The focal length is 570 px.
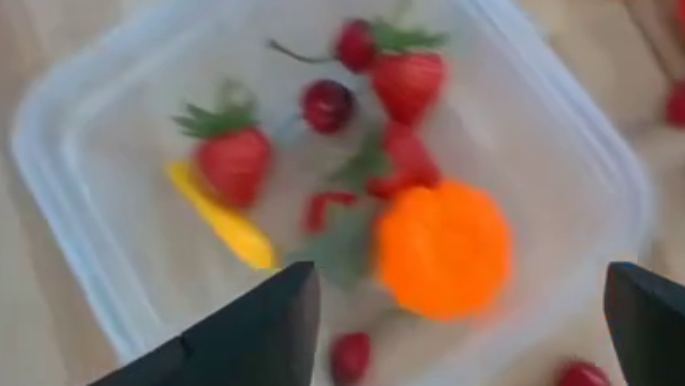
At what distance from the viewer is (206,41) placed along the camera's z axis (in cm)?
28.8

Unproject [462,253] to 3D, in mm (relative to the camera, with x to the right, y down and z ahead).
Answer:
(44, 22, 203)

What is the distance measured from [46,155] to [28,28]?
0.419 feet

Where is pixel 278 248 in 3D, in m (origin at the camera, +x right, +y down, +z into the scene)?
(-0.027, 0.024, 0.260)

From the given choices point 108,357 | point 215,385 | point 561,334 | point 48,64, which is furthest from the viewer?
point 48,64

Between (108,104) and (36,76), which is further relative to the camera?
(36,76)

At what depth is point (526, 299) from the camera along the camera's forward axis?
23.1 cm

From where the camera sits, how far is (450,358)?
235 mm

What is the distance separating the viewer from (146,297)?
0.271 metres

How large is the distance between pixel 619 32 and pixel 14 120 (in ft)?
0.958

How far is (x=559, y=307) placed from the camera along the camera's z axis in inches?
8.95

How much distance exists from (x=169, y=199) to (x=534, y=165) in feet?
0.547

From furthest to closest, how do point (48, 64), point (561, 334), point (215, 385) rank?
point (48, 64) > point (561, 334) > point (215, 385)

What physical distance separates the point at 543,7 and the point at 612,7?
0.101 feet

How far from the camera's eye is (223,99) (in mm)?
280

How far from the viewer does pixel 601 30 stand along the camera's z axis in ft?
0.796

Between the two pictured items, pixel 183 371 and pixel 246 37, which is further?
pixel 246 37

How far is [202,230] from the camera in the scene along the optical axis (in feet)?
0.886

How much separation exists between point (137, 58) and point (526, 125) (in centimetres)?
15.8

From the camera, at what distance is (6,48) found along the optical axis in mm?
313

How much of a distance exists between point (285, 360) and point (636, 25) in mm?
230

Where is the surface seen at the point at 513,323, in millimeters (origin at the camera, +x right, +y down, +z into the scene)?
(71, 55, 231)

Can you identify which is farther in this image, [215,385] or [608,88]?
[608,88]
